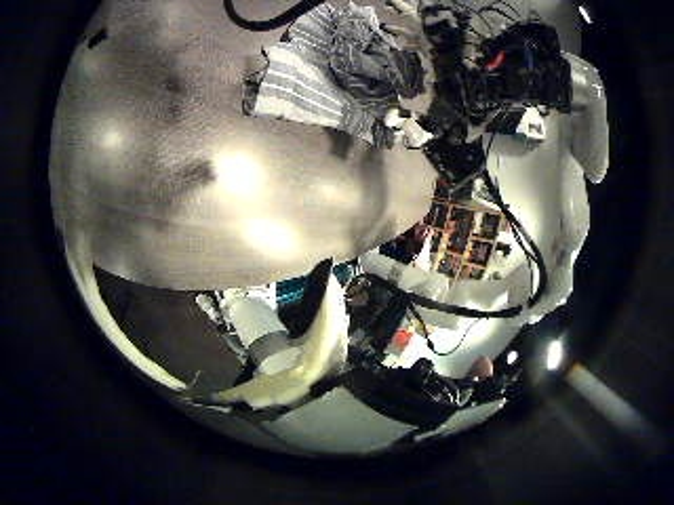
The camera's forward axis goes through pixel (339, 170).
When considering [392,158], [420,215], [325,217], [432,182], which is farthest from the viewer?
[432,182]

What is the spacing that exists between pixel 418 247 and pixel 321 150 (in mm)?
1913

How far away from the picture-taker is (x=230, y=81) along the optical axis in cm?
15.0

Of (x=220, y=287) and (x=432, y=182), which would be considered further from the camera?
(x=432, y=182)

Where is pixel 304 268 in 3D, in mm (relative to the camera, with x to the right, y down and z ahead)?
(-65, 182, 263)

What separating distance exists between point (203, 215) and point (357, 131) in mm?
261

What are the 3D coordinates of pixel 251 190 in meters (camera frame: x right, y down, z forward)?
(-0.113, 0.026, 0.188)

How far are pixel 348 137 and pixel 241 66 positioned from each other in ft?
0.715

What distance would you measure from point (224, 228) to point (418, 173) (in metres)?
0.686

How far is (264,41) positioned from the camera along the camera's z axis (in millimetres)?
165

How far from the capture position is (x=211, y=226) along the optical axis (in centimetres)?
15.3

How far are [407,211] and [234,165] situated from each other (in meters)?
0.615

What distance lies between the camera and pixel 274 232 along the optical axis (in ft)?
0.711

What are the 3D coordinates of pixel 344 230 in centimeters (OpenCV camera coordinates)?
(1.0, 13.0, 33.2)

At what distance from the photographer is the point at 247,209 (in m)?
0.186

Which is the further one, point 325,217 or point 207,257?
point 325,217

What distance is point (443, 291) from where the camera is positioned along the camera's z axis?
1.150 feet

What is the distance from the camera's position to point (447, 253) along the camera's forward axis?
1.887 m

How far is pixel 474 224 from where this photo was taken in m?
1.701

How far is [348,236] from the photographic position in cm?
34.5

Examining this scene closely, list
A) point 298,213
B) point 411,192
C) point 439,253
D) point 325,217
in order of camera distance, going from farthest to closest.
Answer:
1. point 439,253
2. point 411,192
3. point 325,217
4. point 298,213

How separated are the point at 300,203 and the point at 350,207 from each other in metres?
0.129

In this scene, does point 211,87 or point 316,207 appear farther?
point 316,207
